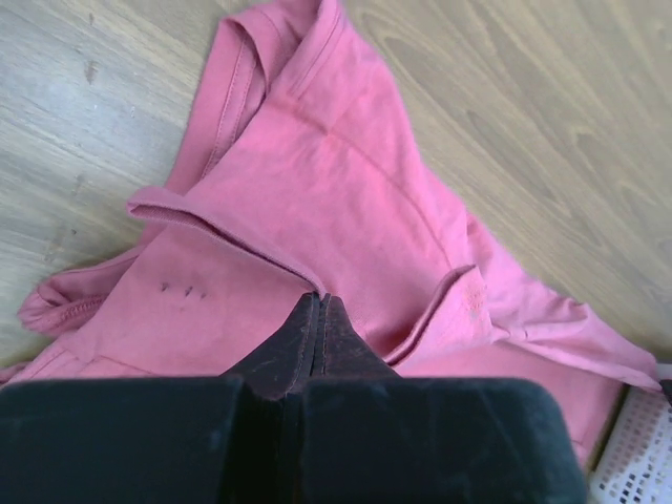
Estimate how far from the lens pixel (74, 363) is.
Around 8.2 inches
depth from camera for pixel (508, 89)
Around 14.2 inches
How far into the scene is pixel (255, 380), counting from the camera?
Around 2.9 inches
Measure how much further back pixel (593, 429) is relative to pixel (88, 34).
Around 12.5 inches
